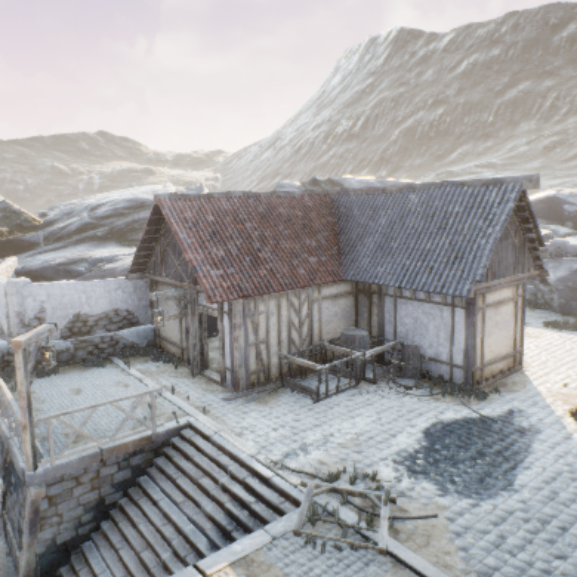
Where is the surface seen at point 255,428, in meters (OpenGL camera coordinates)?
(-0.92, -3.53, -12.21)

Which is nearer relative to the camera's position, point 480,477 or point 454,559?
point 454,559

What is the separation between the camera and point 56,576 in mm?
10658

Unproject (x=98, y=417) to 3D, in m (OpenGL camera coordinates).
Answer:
(-5.24, -3.54, -12.56)

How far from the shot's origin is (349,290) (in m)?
17.0

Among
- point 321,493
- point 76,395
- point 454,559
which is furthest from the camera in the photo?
point 76,395

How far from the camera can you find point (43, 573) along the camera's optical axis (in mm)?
10437

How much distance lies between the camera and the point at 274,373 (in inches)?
594

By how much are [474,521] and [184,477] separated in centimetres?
613

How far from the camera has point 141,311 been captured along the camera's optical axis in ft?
59.9

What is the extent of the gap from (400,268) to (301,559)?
9.41 m

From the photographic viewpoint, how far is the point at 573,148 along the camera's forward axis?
233 ft

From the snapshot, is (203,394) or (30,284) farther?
(30,284)

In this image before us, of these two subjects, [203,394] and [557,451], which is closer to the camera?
[557,451]

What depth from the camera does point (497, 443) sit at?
38.8 ft

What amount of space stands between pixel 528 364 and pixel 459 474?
8.01 m

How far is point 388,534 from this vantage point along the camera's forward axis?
28.2 feet

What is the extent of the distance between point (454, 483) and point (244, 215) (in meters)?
9.98

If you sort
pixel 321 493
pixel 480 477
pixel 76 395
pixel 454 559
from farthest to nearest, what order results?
pixel 76 395
pixel 480 477
pixel 321 493
pixel 454 559

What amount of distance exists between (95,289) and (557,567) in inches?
596

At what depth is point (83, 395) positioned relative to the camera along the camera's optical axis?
45.8 feet

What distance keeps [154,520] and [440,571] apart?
6012mm

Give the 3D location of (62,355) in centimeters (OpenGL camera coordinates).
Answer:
(-826, -246, -1643)
